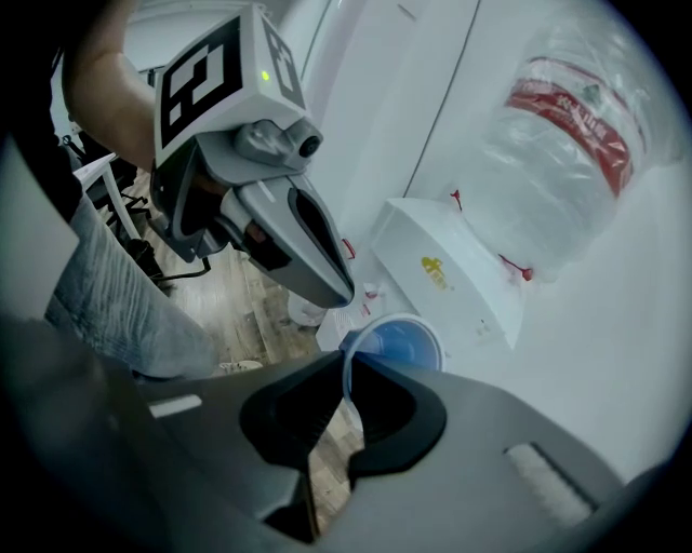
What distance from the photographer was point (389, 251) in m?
0.276

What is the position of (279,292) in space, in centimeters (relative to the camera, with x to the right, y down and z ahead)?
(-42.4, 11.7, 97.0)

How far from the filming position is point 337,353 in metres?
0.103

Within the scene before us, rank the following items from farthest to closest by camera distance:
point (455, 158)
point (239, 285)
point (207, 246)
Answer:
point (239, 285), point (455, 158), point (207, 246)

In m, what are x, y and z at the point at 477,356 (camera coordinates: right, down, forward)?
(0.182, 0.117, 0.177)

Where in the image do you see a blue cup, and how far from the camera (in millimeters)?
[398, 344], 130 millimeters

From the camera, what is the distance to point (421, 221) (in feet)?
0.730

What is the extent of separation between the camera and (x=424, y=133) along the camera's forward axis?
369 mm

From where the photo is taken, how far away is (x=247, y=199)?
6.3 centimetres

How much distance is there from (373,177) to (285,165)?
586mm

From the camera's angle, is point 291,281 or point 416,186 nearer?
point 291,281

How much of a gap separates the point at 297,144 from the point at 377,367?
0.466ft

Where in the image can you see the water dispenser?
(450, 275)

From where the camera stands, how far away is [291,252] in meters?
0.082

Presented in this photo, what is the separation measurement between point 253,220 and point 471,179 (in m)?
0.308

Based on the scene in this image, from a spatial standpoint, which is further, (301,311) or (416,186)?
(301,311)

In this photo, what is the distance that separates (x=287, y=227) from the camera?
8.2 cm

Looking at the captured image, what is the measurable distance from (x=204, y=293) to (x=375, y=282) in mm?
1028

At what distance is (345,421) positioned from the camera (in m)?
0.668
